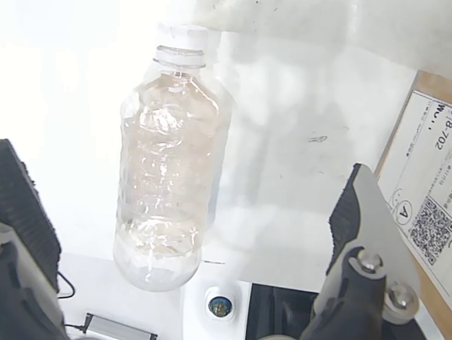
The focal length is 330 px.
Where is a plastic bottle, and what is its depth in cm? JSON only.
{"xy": [171, 142], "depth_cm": 19.2}
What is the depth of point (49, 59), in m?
0.237
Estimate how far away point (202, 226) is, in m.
0.233
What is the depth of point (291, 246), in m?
0.279
